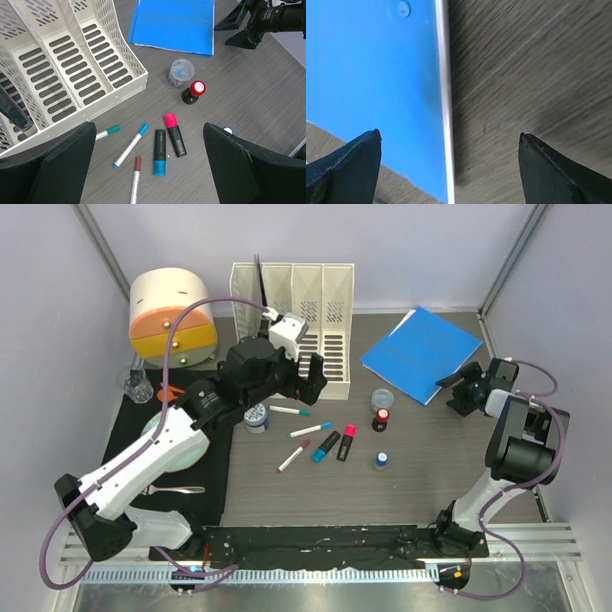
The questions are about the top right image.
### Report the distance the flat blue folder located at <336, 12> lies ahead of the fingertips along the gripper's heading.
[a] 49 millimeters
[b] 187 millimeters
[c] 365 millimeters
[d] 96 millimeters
d

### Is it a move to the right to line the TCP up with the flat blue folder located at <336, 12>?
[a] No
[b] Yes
a

